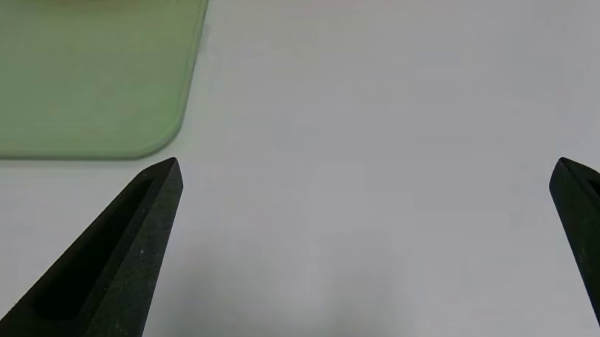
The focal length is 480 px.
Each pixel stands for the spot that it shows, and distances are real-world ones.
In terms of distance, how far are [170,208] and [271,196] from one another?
7.87 inches

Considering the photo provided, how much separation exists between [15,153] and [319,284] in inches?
8.97

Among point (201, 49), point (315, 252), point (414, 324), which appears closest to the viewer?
point (414, 324)

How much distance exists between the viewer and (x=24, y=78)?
379 mm

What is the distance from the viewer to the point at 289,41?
39.3cm

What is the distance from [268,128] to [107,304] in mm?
271

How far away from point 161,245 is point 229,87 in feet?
0.896

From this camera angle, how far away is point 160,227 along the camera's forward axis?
106 millimetres

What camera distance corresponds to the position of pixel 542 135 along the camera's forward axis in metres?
0.330

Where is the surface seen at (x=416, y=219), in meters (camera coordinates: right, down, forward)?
(0.073, 0.032, 0.298)

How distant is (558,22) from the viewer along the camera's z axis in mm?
395

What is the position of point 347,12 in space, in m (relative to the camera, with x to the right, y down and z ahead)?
(0.040, -0.131, 0.410)

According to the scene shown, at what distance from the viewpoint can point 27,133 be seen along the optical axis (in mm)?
348

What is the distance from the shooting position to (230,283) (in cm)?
28.1

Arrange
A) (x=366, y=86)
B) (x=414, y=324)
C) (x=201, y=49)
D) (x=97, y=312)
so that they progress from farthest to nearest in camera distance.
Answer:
(x=201, y=49)
(x=366, y=86)
(x=414, y=324)
(x=97, y=312)

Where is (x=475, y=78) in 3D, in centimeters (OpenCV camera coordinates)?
(13.3, -6.9, 36.3)

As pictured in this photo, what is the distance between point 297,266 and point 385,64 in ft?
0.583

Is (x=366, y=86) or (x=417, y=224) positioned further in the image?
(x=366, y=86)

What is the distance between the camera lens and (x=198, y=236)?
299 millimetres

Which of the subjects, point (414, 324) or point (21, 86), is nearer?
point (414, 324)

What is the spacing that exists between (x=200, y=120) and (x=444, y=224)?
0.184 metres

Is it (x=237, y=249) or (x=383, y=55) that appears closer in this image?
(x=237, y=249)

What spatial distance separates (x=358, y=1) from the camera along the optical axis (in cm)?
41.7
